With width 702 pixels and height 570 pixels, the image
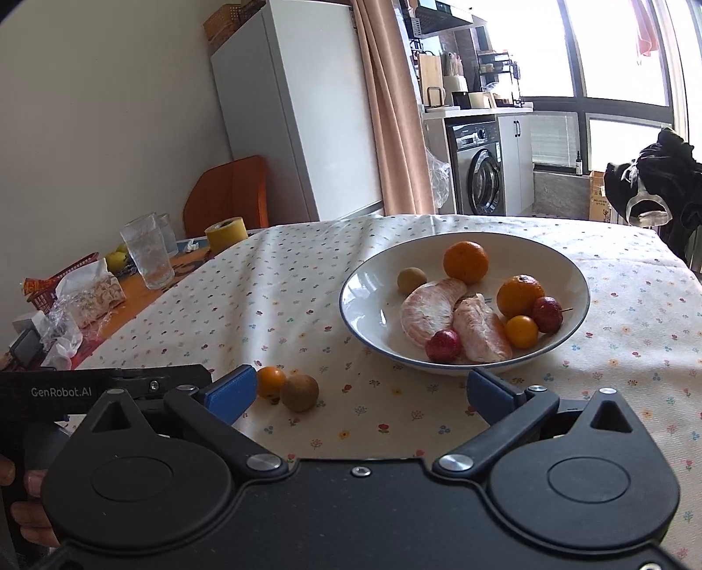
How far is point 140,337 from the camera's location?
0.345 meters

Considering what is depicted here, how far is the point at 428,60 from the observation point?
4.496 feet

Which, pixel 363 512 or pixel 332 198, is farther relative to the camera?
pixel 332 198

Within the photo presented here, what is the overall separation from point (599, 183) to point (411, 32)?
159.8 cm

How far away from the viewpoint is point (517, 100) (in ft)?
6.866

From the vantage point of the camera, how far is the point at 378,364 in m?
0.240

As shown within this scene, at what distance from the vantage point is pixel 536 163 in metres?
2.342

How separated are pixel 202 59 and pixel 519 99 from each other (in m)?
2.310

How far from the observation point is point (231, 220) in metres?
0.608

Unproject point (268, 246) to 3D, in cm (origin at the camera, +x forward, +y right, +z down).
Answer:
(52.8, -15.4, -7.2)

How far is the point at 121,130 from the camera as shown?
0.932 metres

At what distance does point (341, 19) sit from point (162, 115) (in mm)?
818

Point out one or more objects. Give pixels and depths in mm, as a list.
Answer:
- tan round fruit (411, 279): 303 mm
- brown round fruit (299, 393): 208 mm

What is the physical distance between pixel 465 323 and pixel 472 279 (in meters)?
0.084

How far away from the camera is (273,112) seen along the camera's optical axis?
3.209 feet

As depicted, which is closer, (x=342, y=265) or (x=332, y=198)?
(x=342, y=265)

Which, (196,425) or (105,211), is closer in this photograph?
(196,425)

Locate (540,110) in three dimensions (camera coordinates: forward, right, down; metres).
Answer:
(2.095, 1.474, -1.471)
